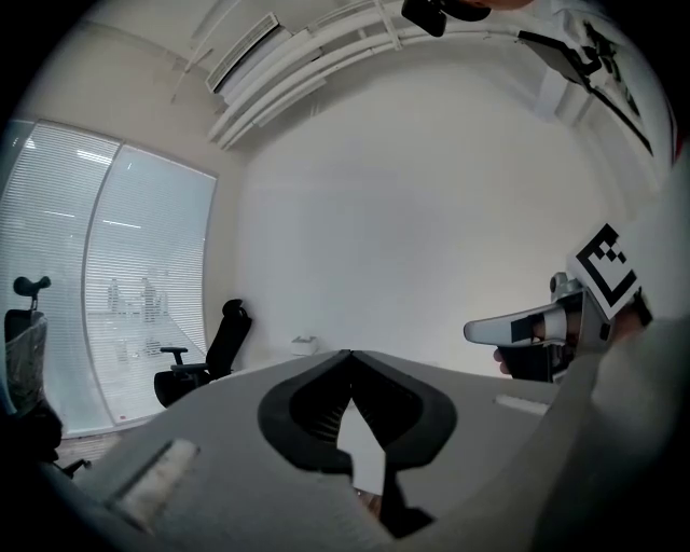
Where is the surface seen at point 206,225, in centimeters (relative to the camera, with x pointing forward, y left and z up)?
(120.9, 129.5, 43.6)

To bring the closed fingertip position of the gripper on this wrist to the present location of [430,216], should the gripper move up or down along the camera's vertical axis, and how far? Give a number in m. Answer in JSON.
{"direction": "up", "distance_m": 0.305}

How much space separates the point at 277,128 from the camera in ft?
4.197

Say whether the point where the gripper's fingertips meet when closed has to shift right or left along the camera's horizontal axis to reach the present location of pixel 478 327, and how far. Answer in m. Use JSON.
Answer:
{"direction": "right", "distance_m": 0.138}

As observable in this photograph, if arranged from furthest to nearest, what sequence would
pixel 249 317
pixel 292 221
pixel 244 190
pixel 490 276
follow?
pixel 244 190 → pixel 249 317 → pixel 292 221 → pixel 490 276

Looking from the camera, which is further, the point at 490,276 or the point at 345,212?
the point at 345,212

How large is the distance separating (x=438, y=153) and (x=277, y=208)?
3.600 feet

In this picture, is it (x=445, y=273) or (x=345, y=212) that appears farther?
(x=345, y=212)

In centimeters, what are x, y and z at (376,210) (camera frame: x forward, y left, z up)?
(77.4, -15.3, 30.9)

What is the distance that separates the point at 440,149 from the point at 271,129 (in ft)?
5.636

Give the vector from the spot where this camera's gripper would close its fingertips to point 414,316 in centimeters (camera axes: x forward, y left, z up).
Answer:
(56.2, -29.3, -13.9)

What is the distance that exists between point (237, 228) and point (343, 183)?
3.947ft

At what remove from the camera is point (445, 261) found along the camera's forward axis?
24.44 inches

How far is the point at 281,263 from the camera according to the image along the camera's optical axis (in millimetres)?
1071

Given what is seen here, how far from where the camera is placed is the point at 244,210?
1.388 m

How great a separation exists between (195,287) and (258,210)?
88.0 centimetres

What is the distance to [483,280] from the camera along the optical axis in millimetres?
543

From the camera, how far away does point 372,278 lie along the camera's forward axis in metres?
0.772

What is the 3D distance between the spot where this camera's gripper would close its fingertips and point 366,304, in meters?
0.686

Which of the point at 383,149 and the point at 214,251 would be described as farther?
the point at 214,251

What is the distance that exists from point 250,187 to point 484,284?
1.940 meters

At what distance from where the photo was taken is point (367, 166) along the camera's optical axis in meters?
0.806

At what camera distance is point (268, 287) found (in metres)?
1.125

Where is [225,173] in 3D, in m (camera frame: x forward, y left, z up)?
(1.319, 1.259, 1.048)

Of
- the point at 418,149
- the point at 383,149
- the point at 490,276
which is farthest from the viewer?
the point at 383,149

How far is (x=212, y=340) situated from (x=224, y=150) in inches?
76.35

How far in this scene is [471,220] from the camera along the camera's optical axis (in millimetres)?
570
